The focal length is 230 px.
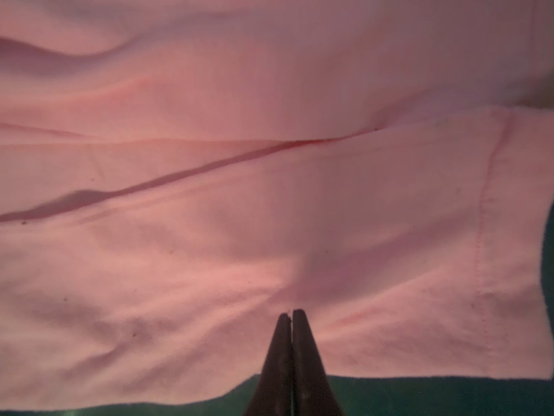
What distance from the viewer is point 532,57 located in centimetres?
7.9

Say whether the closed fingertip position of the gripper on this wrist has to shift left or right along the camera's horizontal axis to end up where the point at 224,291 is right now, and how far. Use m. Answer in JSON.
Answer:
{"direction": "left", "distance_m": 0.028}

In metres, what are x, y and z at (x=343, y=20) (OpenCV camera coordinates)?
(0.024, -0.063, 0.080)

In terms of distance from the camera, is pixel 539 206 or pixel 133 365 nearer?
pixel 539 206

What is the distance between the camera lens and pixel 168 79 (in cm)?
8.9

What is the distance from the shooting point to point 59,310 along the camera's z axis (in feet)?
0.39

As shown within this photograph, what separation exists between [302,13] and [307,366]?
0.355 feet

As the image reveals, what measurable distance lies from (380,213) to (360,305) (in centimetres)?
4.4

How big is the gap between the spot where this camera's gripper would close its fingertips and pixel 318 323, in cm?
2.9

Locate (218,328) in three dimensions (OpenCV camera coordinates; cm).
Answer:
(-2.9, 5.7, 12.2)

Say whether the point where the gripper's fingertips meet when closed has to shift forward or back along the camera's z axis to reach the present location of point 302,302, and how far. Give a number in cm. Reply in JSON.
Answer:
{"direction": "forward", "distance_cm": 2.0}

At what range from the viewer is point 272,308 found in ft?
0.39

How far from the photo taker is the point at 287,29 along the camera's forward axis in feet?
0.27

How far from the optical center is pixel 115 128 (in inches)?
3.73

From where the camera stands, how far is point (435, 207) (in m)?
0.10

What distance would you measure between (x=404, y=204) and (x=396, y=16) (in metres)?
0.07

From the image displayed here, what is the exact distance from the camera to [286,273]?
0.12 meters

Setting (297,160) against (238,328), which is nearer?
(297,160)

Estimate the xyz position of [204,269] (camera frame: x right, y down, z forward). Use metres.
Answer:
(-0.034, 0.027, 0.113)

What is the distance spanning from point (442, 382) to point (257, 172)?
148mm

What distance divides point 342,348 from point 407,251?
5.9 cm

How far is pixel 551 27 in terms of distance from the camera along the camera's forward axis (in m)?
0.08

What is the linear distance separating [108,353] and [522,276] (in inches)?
7.84

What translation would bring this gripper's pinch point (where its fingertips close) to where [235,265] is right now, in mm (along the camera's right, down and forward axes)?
(-22, -21, 16)
